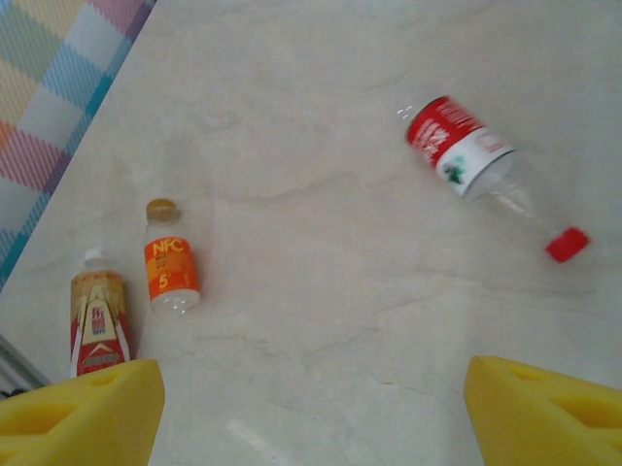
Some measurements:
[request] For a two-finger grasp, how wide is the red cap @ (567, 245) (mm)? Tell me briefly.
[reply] Close to 19 mm.
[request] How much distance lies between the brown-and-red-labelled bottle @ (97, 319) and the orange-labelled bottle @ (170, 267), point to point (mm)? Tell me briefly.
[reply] That's roughly 121 mm.
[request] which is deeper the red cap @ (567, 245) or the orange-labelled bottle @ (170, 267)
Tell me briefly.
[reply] the orange-labelled bottle
